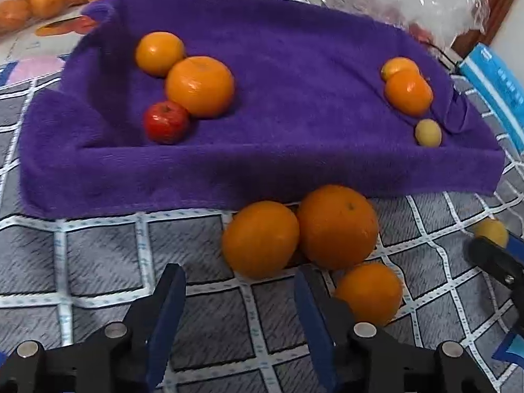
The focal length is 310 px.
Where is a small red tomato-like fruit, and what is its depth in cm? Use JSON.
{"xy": [165, 119], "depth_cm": 15.6}
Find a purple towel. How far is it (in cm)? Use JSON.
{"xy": [309, 119], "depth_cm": 20.5}
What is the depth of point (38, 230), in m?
0.124
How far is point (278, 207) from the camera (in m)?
0.133
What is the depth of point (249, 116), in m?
0.195
